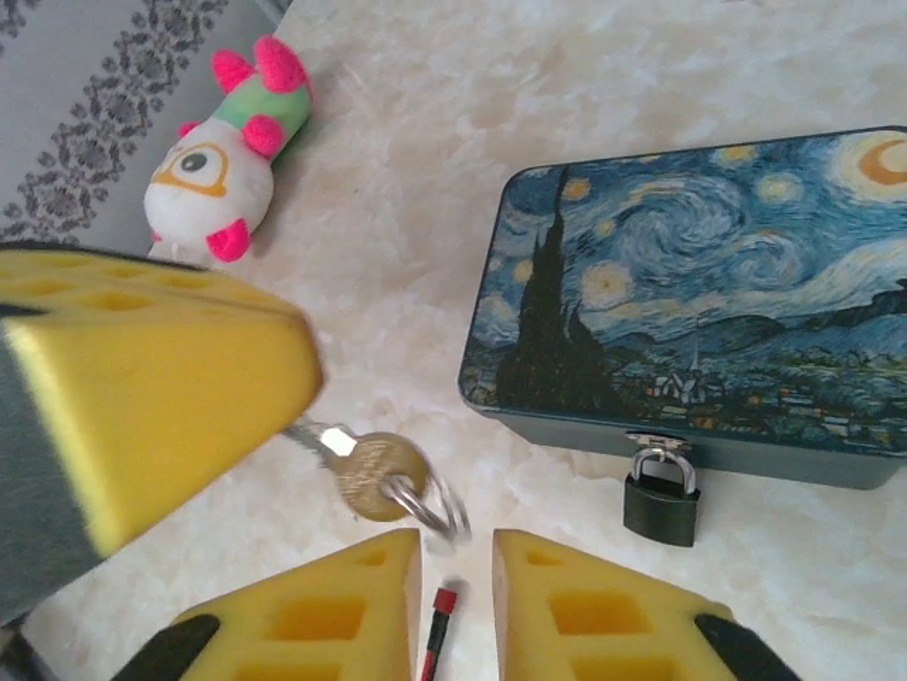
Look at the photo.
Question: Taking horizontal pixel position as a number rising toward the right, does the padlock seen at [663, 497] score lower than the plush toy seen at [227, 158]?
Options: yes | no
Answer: no

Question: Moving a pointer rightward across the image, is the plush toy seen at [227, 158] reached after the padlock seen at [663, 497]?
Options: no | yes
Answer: no

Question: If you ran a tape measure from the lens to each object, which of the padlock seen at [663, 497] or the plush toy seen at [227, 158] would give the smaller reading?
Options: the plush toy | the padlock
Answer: the padlock

